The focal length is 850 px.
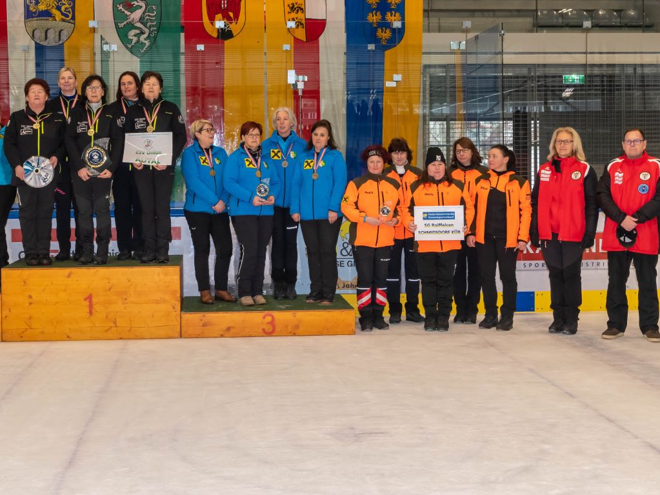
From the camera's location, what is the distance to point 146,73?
266 inches

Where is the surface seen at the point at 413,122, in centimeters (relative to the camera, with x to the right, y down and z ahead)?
(81, -121, 828)

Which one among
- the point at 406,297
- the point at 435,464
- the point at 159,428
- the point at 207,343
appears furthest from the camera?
the point at 406,297

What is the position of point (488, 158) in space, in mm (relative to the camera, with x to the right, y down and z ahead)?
(1422, -801, 7669)

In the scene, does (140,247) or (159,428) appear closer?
(159,428)

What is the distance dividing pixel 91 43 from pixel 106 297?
2.93 m

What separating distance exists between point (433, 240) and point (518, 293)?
5.85 ft

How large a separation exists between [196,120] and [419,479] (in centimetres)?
558

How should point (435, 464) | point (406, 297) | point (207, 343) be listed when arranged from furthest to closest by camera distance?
point (406, 297) > point (207, 343) > point (435, 464)

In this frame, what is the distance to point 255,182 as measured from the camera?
6.89 metres

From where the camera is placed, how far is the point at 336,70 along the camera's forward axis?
8.26m

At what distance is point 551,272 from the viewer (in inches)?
272

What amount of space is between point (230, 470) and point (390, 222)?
12.2 feet

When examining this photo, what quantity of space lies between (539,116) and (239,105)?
2956mm

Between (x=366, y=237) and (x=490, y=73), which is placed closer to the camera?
(x=366, y=237)

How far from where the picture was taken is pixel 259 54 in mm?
8263

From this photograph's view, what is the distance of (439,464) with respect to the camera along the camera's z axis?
3.42m

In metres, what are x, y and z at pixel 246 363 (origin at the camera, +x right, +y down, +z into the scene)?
(-0.55, 0.76, 5.61)

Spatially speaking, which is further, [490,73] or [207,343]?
[490,73]

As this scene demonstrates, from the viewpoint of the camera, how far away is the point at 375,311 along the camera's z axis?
700 centimetres

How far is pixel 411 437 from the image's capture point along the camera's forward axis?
3.83 meters

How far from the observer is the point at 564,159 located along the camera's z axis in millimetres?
6758

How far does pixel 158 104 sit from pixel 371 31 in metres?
2.55
